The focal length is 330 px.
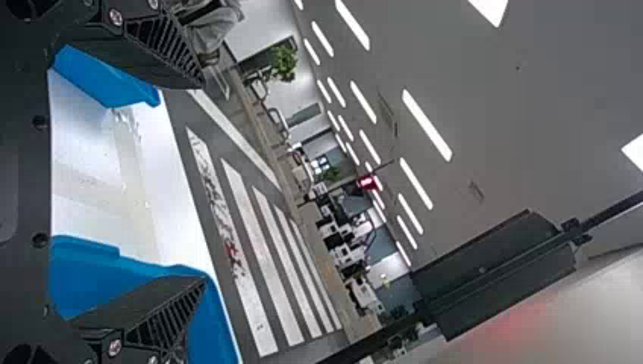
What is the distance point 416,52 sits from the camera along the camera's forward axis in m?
4.00

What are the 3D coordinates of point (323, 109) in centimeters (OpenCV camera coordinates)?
(-7.3, -181.4, 847.3)

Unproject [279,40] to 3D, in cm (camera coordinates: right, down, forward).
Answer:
(-116.7, -350.0, 818.3)

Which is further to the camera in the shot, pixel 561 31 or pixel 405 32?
pixel 405 32

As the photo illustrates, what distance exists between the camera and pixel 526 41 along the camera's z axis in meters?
2.37

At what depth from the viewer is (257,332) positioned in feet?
8.34

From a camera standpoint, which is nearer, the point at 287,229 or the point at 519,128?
the point at 519,128

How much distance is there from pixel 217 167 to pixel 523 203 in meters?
3.29

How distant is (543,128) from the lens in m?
2.61

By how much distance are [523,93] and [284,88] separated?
6456 millimetres

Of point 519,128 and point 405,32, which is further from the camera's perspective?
point 405,32

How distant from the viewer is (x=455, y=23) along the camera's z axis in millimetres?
3026

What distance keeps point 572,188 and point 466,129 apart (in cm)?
137.4

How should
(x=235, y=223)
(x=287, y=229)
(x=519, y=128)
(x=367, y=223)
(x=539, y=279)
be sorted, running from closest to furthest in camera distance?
(x=539, y=279)
(x=519, y=128)
(x=235, y=223)
(x=287, y=229)
(x=367, y=223)

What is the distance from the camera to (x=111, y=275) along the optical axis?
294mm

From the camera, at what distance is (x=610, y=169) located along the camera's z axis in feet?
7.24

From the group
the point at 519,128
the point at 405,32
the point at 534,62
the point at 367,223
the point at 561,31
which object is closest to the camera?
the point at 561,31

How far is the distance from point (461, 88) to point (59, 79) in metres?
3.60

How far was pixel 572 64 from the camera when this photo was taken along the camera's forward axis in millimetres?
2099

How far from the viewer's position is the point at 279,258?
14.077ft

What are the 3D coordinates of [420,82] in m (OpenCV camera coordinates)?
(1.230, -1.280, 4.294)

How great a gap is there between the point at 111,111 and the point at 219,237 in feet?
7.71

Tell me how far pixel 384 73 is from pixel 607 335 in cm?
437.0
